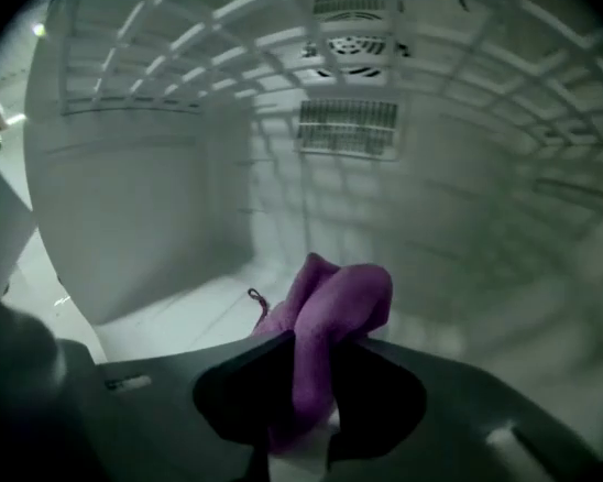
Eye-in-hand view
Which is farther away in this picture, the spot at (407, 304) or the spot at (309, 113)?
spot at (407, 304)
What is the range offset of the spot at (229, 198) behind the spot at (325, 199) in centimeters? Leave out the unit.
5.4
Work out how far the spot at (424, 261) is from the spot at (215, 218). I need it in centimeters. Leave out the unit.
26.8
